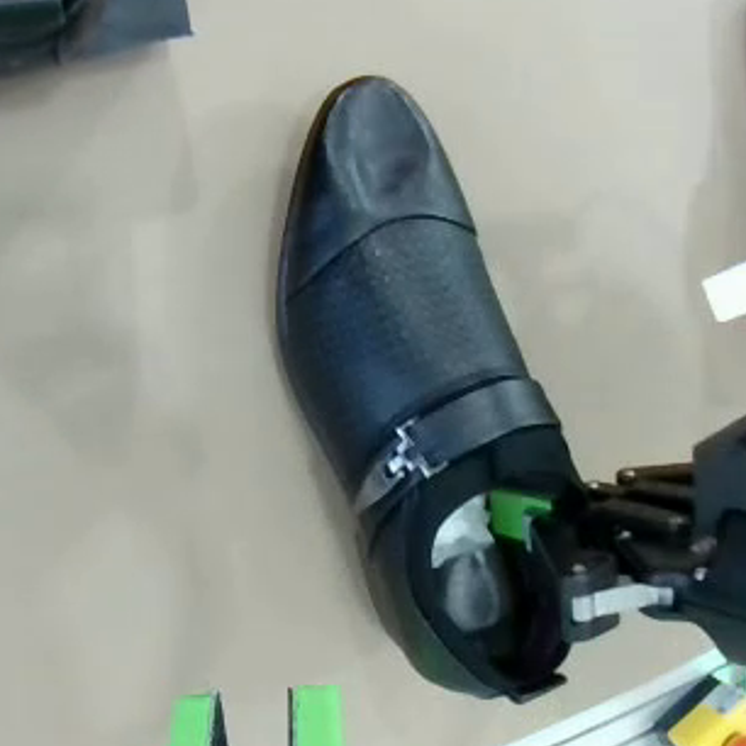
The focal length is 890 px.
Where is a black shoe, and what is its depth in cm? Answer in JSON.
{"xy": [430, 418], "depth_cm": 34.7}
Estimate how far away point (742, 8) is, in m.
0.43
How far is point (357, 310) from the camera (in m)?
0.36
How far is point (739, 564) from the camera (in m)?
0.27
